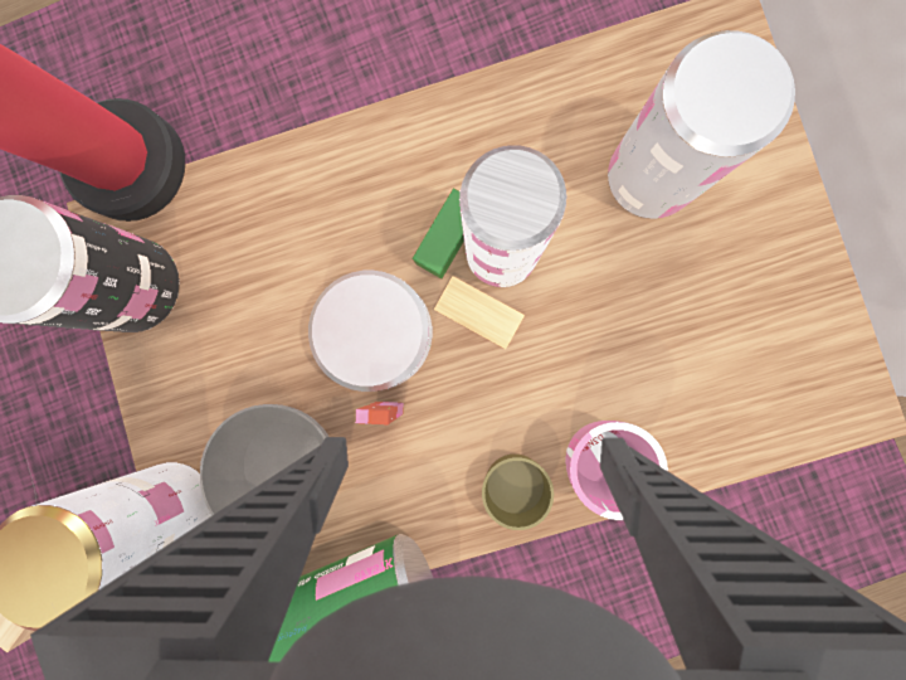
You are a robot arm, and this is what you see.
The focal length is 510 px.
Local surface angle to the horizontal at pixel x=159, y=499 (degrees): 90°
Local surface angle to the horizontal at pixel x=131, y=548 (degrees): 90°
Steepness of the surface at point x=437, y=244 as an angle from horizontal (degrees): 0°
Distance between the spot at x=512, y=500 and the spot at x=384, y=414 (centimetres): 12.4 cm
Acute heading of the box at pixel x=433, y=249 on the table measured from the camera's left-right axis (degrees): 60°
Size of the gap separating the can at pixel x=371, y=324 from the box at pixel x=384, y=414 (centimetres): 0.9 cm
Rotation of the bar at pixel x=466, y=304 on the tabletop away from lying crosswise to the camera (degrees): 29°
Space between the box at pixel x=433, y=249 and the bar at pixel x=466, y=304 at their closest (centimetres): 0.6 cm
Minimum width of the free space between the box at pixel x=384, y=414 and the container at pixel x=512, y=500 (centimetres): 7.3 cm
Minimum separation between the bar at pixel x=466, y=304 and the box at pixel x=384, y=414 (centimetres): 7.2 cm
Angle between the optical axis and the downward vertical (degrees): 4°
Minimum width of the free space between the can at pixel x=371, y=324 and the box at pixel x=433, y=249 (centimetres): 1.7 cm
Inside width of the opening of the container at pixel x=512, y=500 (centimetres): 4.5 cm
